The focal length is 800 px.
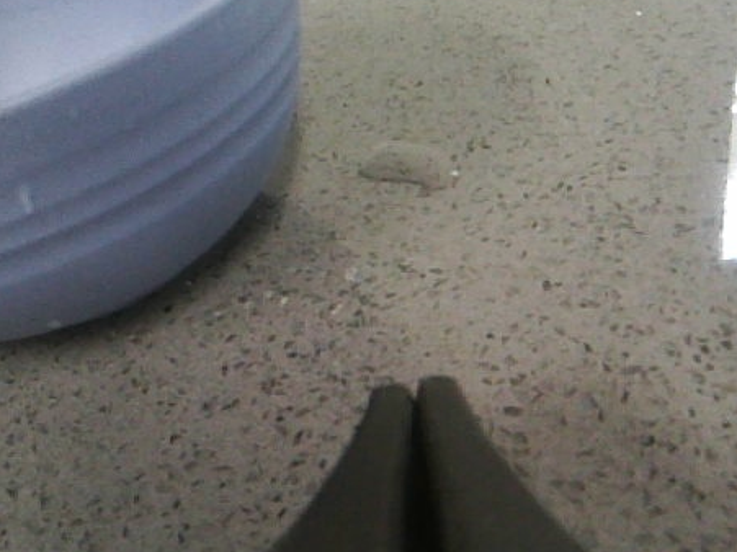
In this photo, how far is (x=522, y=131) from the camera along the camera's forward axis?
230mm

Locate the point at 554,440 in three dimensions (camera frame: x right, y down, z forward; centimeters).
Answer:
(3.5, 3.1, 15.0)

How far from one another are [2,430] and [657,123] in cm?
18.1

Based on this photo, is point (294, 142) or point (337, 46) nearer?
point (294, 142)

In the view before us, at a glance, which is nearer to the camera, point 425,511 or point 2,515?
point 425,511

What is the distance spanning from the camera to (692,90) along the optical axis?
0.748ft

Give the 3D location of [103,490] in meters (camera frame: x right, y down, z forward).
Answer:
(-0.051, 0.042, 0.164)

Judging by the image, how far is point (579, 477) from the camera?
0.471ft

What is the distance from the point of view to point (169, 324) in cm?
19.8

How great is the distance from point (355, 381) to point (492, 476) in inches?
3.37

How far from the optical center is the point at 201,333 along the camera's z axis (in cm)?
19.2

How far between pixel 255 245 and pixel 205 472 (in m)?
0.069

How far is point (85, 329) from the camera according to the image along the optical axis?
0.663ft

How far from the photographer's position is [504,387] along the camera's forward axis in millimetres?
161

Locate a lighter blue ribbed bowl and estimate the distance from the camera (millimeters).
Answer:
(79,111), 133 millimeters

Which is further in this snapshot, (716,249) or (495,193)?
(495,193)

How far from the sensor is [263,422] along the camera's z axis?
16.8 centimetres

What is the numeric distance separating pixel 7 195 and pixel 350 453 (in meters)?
0.081
